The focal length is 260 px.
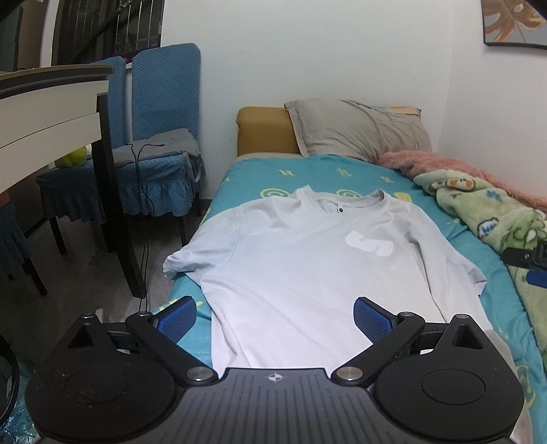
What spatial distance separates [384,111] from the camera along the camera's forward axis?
1.025 metres

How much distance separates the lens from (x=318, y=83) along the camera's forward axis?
1080mm

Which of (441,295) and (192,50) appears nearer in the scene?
(441,295)

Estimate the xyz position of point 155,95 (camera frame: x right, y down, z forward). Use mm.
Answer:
(-572, -625, 1041)

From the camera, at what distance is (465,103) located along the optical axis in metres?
0.926

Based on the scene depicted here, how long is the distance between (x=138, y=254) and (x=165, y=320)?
3.487 ft

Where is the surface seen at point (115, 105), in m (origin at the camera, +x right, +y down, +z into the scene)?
(-0.798, -0.605, 1.016)

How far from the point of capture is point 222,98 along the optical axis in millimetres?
1119

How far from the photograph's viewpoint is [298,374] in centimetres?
5.8

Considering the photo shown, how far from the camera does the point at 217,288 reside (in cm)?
32.8

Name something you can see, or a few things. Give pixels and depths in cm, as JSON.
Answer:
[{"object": "teal bedsheet", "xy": [260, 171], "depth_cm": 79.3}, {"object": "dark leg", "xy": [116, 212], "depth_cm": 64.3}, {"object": "bed stand blue-covered chairs", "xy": [166, 93], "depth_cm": 104.7}, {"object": "grey pillow", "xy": [359, 130], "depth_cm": 97.0}, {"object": "pale grey T-shirt", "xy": [301, 270], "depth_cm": 37.0}]

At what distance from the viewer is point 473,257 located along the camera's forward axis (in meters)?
0.470

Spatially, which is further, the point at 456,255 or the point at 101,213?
the point at 101,213

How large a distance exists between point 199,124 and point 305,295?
1.125 m

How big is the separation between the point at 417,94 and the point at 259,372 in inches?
57.68

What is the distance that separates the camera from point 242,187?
0.678 metres

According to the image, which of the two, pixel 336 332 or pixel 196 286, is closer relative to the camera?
pixel 336 332

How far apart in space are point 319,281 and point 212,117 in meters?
1.077
